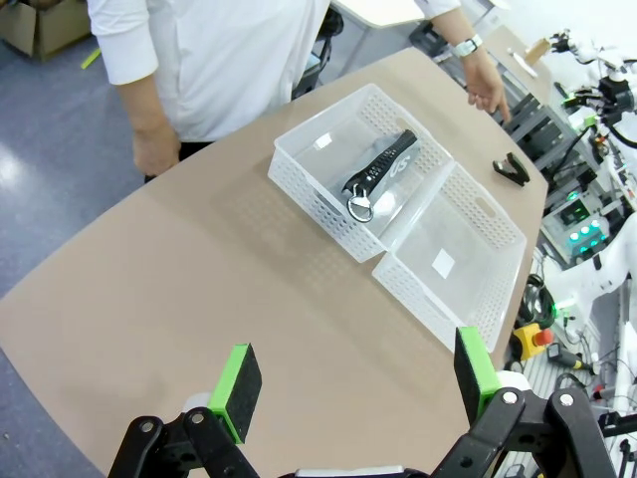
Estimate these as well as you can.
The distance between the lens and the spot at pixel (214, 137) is 0.587 metres.
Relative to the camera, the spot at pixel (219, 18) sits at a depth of 0.400 metres.
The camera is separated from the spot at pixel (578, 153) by 2.112 metres.
